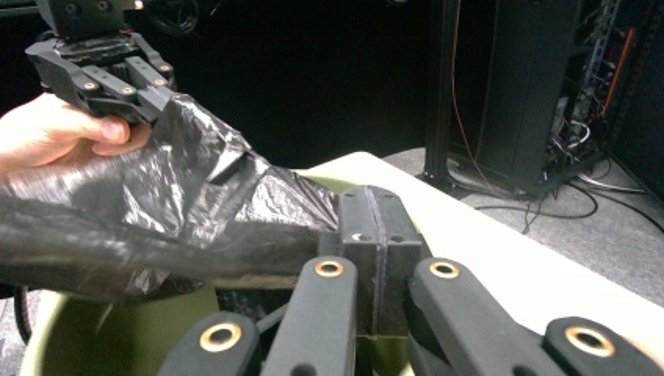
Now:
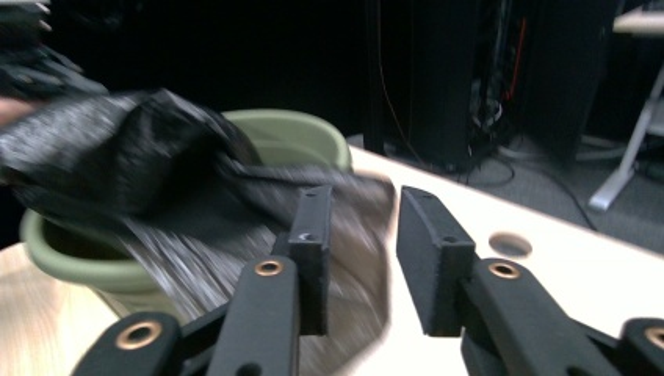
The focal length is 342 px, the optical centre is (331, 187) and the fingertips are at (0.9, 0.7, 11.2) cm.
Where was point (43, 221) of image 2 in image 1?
[59, 317]
